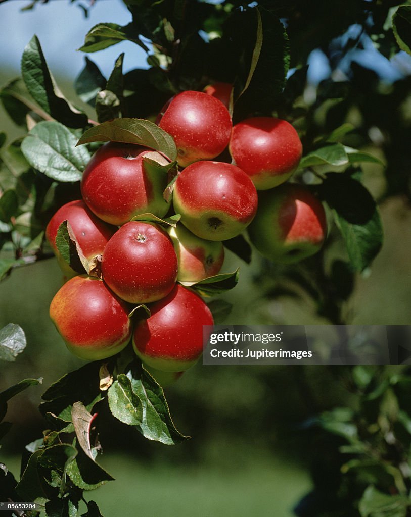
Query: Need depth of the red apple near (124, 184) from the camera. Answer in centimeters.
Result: 59.1
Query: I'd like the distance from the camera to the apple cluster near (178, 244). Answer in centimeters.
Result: 62.6
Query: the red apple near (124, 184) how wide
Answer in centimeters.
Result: 6.8
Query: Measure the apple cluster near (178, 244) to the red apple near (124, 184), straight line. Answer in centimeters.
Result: 7.2
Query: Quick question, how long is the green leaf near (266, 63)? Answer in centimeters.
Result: 8.6
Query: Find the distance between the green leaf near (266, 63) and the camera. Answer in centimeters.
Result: 62.2
